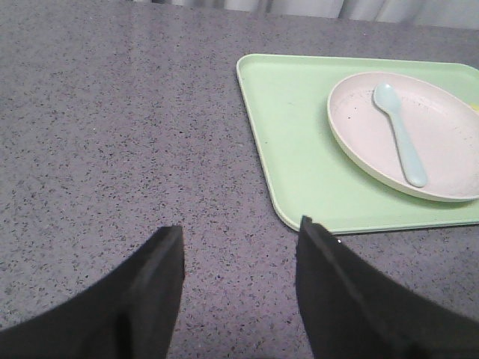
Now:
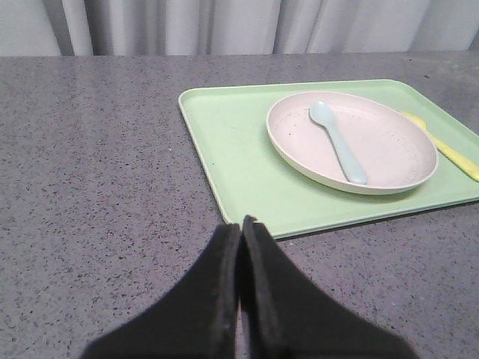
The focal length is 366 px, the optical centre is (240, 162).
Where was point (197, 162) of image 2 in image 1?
[250, 138]
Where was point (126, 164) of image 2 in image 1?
[180, 131]
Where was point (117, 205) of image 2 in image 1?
[169, 175]
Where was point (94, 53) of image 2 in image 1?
[153, 0]
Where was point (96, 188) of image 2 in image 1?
[150, 154]
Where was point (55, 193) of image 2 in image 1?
[111, 155]
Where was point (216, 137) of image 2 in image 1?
[271, 113]
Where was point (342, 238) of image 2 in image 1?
[391, 242]
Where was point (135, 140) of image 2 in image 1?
[190, 106]
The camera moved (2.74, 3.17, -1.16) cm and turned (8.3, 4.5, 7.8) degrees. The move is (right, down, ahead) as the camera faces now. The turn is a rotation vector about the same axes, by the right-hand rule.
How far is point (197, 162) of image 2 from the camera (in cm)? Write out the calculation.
Same point in image 1: (250, 138)
Lens distortion: small
With the camera's turn undone = (250, 138) rotated by (-8.3, -4.5, -7.8) degrees = (222, 192)
Shift in y = 192 - 162 = 30 px
Pixels from centre = 192 - 162 = 30 px
Depth = (focal length · move down - pixels from centre · move ahead) / shift = (366 · 3.17 - 30 · (-1.16)) / 30 = (1160.22 - (-34.8)) / 30 = 1195.02 / 30 = 39.8 cm
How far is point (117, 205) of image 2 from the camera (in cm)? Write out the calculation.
Same point in image 1: (169, 175)
Lens distortion: small
With the camera's turn undone = (169, 175) rotated by (-8.3, -4.5, -7.8) degrees = (143, 241)
Shift in y = 241 - 205 = 36 px
Pixels from centre = 241 - 162 = 79 px
Depth = (focal length · move down - pixels from centre · move ahead) / shift = (366 · 3.17 - 79 · (-1.16)) / 36 = (1160.22 - (-91.64)) / 36 = 1251.86 / 36 = 34.8 cm
